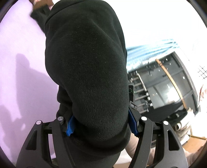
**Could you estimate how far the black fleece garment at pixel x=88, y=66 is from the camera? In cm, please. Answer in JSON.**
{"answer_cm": 7}

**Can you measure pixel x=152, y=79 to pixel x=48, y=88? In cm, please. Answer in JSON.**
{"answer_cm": 170}

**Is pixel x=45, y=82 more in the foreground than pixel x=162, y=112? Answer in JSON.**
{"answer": true}

